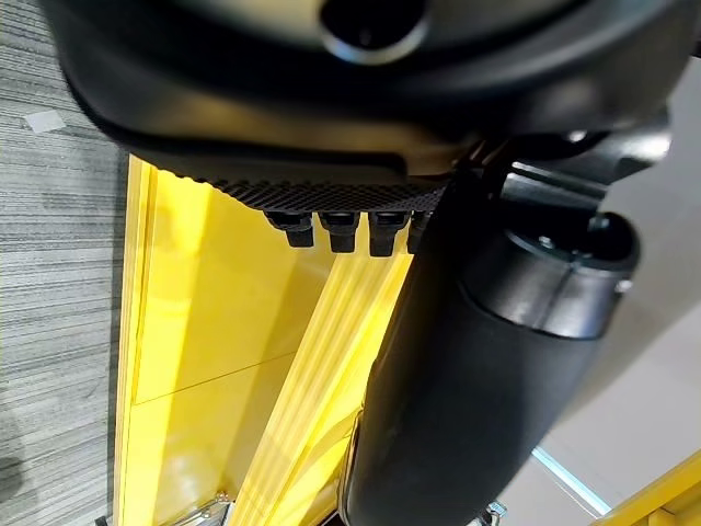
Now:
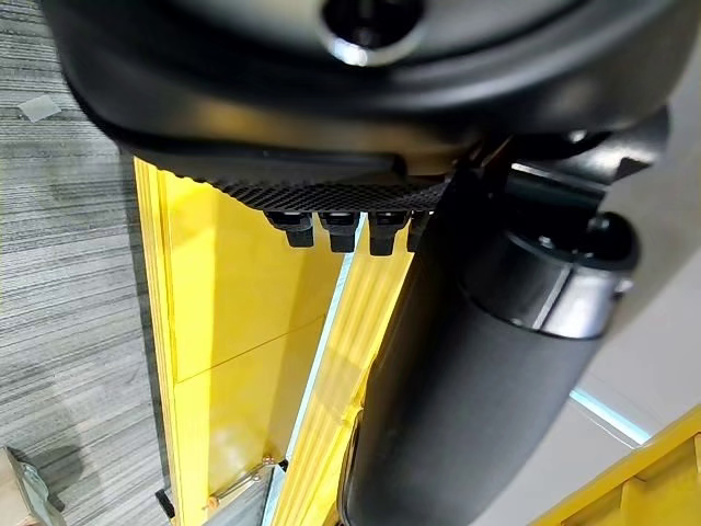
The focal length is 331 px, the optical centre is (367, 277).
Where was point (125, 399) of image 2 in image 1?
[79, 414]
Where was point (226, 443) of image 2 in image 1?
[180, 472]
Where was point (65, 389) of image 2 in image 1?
[17, 397]
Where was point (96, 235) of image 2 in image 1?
[80, 245]
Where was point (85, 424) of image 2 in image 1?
[32, 437]
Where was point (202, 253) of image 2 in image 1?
[181, 276]
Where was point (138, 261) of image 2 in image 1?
[117, 275]
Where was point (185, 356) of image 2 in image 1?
[148, 378]
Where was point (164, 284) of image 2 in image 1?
[138, 303]
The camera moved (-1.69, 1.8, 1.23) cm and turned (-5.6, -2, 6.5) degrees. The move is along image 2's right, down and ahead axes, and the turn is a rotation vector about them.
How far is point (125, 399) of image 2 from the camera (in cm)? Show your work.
Match in image 1: (79, 414)
Lens distortion: small
Corrected for the turn = (79, 414) rotated by (5.6, 2, -6.5) degrees = (123, 403)
Disparity in y = 403 - 399 = 4 px, too small to triangulate
Estimated depth ~ 84.5 cm
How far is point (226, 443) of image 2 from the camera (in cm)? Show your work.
Match in image 1: (180, 472)
Lens distortion: small
Corrected for the turn = (180, 472) rotated by (5.6, 2, -6.5) degrees = (224, 445)
Disparity in x = 224 - 226 = -2 px, too small to triangulate
Estimated depth ~ 95.1 cm
